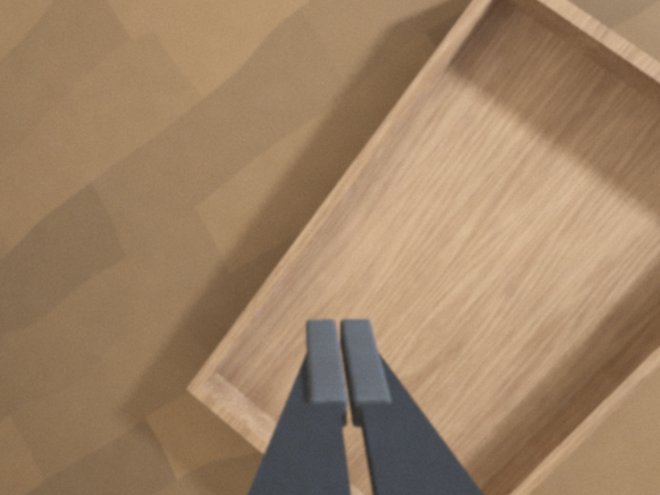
Work out how far the tray @ [521, 241] is from the camera's viewpoint.
[A] 305 millimeters
[B] 176 millimeters
A
Let me know the depth of the surface at [578, 242].
[A] 156 millimeters
[B] 300 millimeters
B
Depth estimate for the surface at [628, 260], please.
[A] 65 millimeters
[B] 297 millimeters
[C] 139 millimeters
B
Along the viewing direction, how far away is the surface at [491, 331]?
[A] 2632 millimeters
[B] 314 millimeters
[C] 638 millimeters
[D] 1296 millimeters
B
How far is the surface at [585, 125] located from the surface at [491, 331]?
[A] 122 millimeters
[B] 236 millimeters
A
What's the depth of the surface at [179, 25] in this frame?
[A] 324 millimeters
[B] 542 millimeters
[C] 905 millimeters
A
Which is nearest the camera out of the surface at [585, 125] and the surface at [142, 414]?
[A] the surface at [142, 414]
[B] the surface at [585, 125]
B
